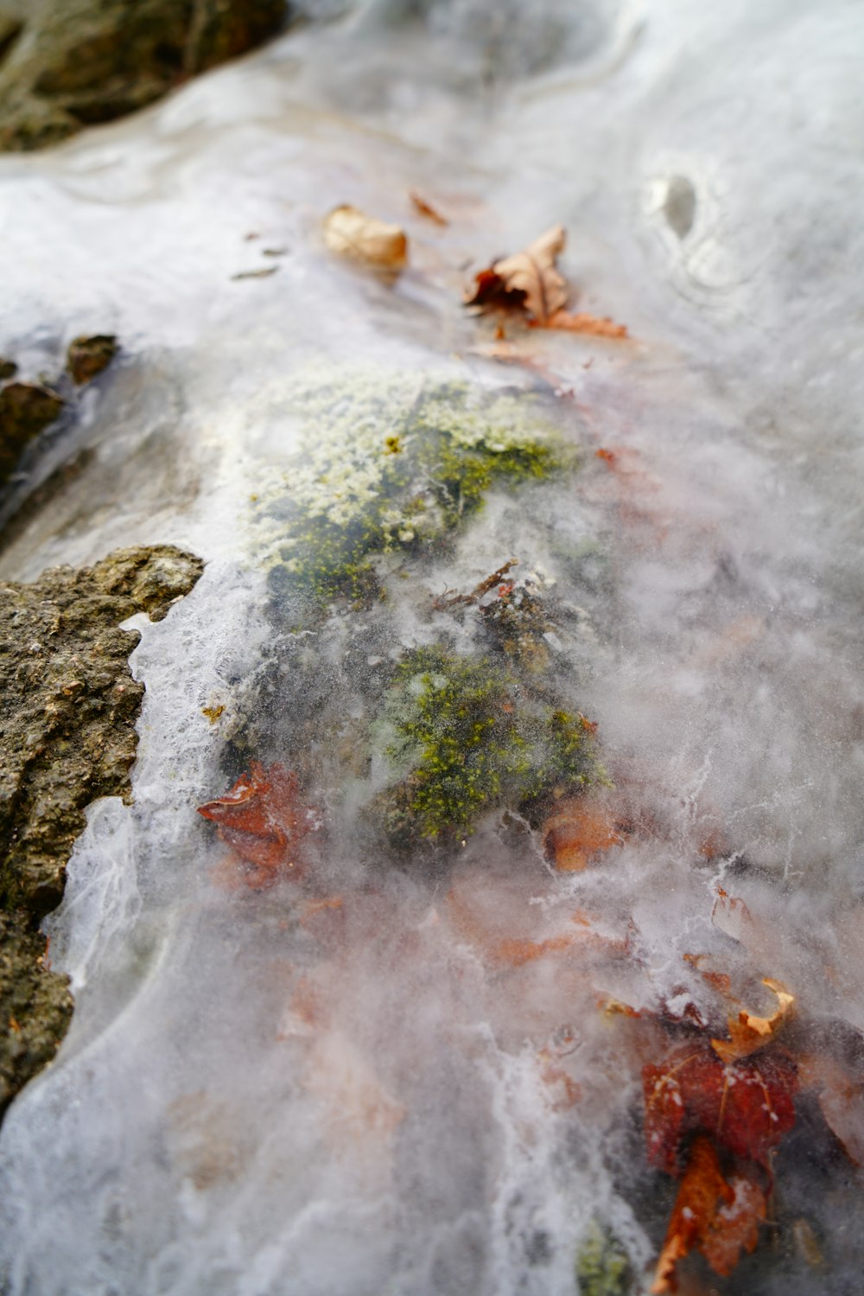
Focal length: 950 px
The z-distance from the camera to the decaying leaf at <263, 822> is 35 centimetres.
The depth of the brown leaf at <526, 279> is 54 centimetres.
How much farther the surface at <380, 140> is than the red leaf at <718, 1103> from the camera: 37 centimetres.
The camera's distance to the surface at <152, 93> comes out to 78 centimetres.
